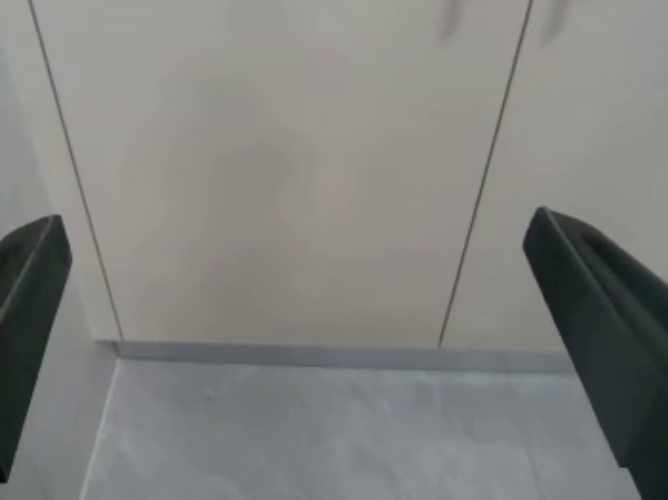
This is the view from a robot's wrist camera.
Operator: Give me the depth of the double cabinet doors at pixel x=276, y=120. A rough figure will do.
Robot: around 0.53 m
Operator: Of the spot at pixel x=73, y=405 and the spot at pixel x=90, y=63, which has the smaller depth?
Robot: the spot at pixel x=90, y=63
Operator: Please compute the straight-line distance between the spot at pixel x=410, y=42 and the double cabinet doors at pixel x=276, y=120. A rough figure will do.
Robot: around 0.12 m
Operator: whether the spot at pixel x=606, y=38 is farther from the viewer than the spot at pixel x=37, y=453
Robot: no
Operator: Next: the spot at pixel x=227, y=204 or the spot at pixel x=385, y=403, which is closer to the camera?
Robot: the spot at pixel x=227, y=204
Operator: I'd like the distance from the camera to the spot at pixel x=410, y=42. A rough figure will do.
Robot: around 0.49 m
